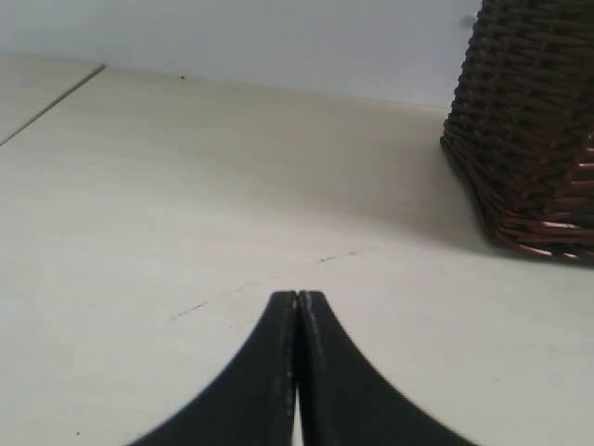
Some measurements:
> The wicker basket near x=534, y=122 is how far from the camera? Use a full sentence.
Along the camera's viewing axis, the wicker basket near x=534, y=122 is 37.4 cm out.
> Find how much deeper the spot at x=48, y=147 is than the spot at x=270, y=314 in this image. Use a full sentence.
Relative to the spot at x=270, y=314, the spot at x=48, y=147 is further back by 39.1 cm.
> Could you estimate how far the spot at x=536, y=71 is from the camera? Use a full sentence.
The estimated depth of the spot at x=536, y=71 from the camera is 37.1 cm.
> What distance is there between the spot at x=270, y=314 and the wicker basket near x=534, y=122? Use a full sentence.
Between the spot at x=270, y=314 and the wicker basket near x=534, y=122, the distance is 35.0 cm.
